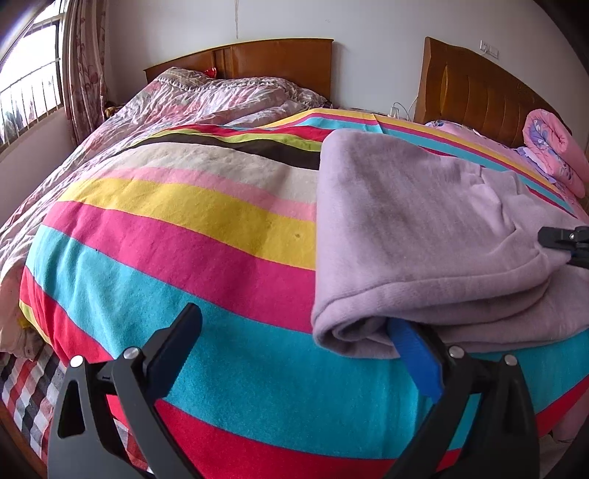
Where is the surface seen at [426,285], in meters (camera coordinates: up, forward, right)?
(-0.018, 0.082, 0.055)

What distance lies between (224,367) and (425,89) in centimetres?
163.3

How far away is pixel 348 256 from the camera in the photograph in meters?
0.101

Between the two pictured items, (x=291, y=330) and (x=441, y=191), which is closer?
(x=291, y=330)

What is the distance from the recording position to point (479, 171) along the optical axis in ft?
0.596

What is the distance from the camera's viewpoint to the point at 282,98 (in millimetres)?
1052

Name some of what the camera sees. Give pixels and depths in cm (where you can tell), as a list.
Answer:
- striped blanket (177,236): 14.7 cm
- pink floral quilt (191,100): 107.0 cm
- rolled pink blanket (552,147)

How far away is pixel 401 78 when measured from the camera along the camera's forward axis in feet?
3.568

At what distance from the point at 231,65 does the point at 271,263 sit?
1674 millimetres

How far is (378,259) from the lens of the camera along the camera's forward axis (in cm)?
9.6

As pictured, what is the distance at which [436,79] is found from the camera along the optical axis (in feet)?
3.077

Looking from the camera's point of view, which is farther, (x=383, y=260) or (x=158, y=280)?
(x=158, y=280)

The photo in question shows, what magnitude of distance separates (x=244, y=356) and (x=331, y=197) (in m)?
0.105

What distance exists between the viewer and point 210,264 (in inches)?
5.44

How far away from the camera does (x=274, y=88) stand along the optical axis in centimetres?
104.4

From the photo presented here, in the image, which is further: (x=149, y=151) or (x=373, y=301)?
(x=149, y=151)

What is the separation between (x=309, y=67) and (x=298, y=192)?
1.440 m

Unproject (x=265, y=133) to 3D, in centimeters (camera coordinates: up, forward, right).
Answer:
(16.1, 30.8, -4.2)
